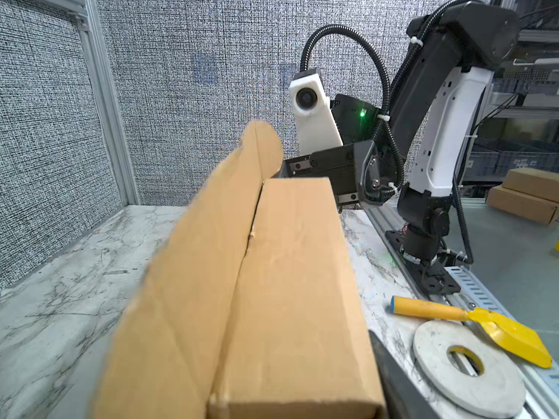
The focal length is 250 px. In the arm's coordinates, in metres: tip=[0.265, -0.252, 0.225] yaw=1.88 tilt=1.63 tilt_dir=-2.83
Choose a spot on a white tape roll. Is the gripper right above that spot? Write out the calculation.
White tape roll: at (491, 395)
Going straight down, the gripper lands: below the image
Error right in the image ≈ 0.230 m
Error up in the image ≈ 0.110 m
Image right, in the arm's axes = (cos(yaw), sin(yaw)) = (cos(1.88), sin(1.88)) = (-0.304, 0.953)
Image up, in the arm's axes = (-sin(yaw), cos(yaw)) = (-0.953, -0.304)
Move = error right × image right + error up × image up = 0.230 × (-0.304, 0.953) + 0.110 × (-0.953, -0.304) = (-0.175, 0.186) m
New position = tip + move = (0.265, -0.252) + (-0.175, 0.186) = (0.090, -0.066) m
Distance to move = √((-0.175)² + 0.186²) = 0.255 m
Lined up (within 0.02 m)? 0.255 ≥ 0.02, so no
